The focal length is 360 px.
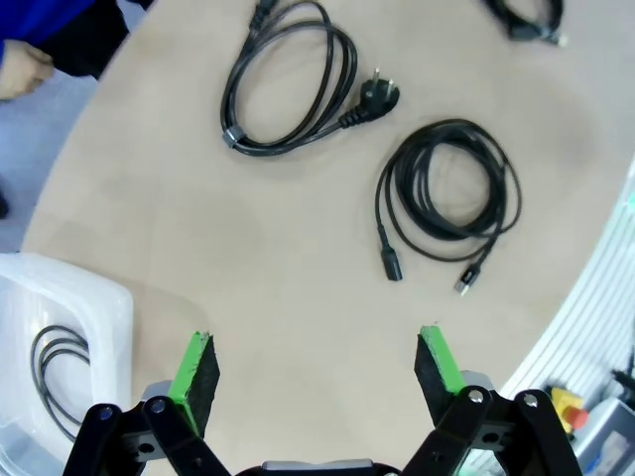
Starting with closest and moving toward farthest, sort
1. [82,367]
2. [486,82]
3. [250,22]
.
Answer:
[250,22] < [486,82] < [82,367]

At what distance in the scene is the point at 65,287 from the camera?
0.829 feet

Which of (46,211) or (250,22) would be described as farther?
(46,211)

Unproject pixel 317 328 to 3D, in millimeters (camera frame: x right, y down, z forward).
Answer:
(0, 87, 366)

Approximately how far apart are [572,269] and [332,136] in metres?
0.333

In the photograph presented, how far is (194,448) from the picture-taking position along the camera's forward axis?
76 millimetres

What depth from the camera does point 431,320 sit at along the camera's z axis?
1.210ft

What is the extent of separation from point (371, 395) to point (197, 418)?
0.311 m

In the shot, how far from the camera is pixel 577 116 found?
0.339m

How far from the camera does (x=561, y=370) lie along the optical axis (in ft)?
1.813

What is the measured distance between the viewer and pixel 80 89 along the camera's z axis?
1.124 meters

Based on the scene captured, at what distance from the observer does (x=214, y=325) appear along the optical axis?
363mm

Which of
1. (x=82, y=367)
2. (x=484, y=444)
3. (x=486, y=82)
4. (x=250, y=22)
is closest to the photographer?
(x=484, y=444)

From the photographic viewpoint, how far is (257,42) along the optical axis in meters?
0.310

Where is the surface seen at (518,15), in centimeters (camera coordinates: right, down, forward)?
(23.3, -26.4, 30.8)

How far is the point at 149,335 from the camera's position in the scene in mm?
362

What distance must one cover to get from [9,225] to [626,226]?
83.00 inches

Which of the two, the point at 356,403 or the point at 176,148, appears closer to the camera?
the point at 176,148

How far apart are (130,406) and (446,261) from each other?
0.405 m

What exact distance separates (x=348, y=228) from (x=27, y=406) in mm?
506

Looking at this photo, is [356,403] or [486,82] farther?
[356,403]

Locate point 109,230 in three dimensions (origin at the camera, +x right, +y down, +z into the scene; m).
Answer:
(-0.224, -0.015, 0.345)

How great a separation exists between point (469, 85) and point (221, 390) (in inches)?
16.96
